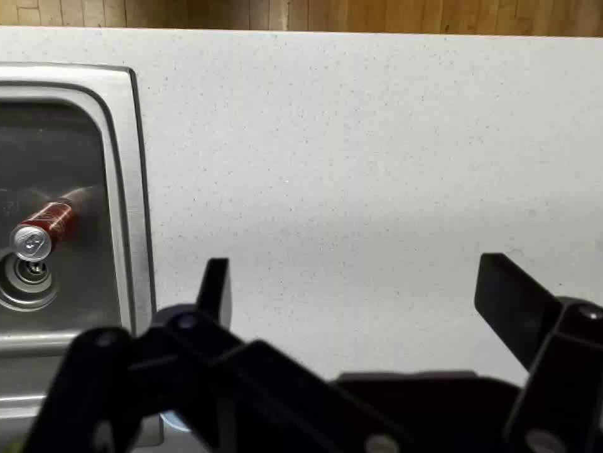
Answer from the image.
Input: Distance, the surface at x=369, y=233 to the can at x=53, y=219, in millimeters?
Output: 446 mm
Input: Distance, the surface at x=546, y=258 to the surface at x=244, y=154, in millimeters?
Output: 471 mm
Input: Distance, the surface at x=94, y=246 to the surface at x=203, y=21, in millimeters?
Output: 863 mm
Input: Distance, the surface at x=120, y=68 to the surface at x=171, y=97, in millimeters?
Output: 65 mm
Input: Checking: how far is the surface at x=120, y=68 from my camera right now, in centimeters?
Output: About 52.1 cm from the camera.
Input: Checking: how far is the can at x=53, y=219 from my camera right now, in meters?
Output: The can at x=53, y=219 sits about 0.626 m away.
